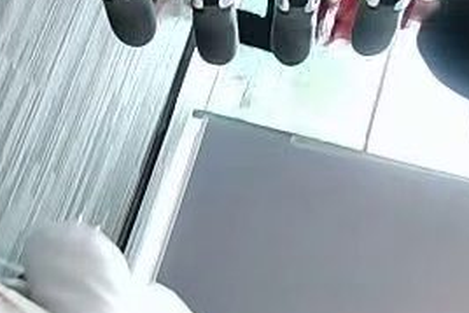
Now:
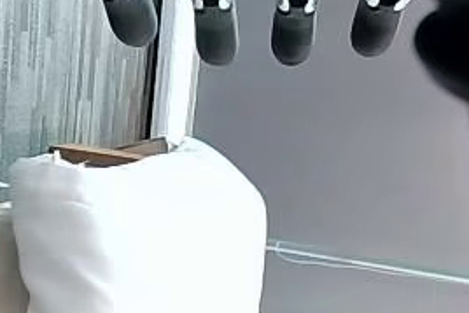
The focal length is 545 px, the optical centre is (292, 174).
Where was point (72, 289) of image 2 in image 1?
[83, 295]
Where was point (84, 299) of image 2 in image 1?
[93, 302]
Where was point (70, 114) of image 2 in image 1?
hidden
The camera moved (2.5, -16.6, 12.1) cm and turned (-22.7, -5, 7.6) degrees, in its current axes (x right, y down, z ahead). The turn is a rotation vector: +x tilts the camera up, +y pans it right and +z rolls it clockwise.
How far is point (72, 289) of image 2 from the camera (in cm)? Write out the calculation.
In image 1: (83, 295)
Lens distortion: small
Corrected for the turn = (83, 295) rotated by (22.7, 5, -7.6) degrees = (142, 99)
Disparity in y = 99 - 289 = -190 px
Pixels from centre = 99 - 174 = -75 px
Depth = (focal length * move down - pixels from centre * move ahead) / disparity = (545 * (-16.6) - (-75) * 12.1) / (-190) = (-9047 - (-907.5)) / (-190) = -8139.5 / (-190) = 42.8 cm
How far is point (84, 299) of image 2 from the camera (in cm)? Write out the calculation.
In image 1: (93, 302)
Lens distortion: small
Corrected for the turn = (93, 302) rotated by (22.7, 5, -7.6) degrees = (153, 104)
Disparity in y = 104 - 299 = -195 px
Pixels from centre = 104 - 174 = -70 px
Depth = (focal length * move down - pixels from centre * move ahead) / disparity = (545 * (-16.6) - (-70) * 12.1) / (-195) = (-9047 - (-847)) / (-195) = -8200 / (-195) = 42.1 cm
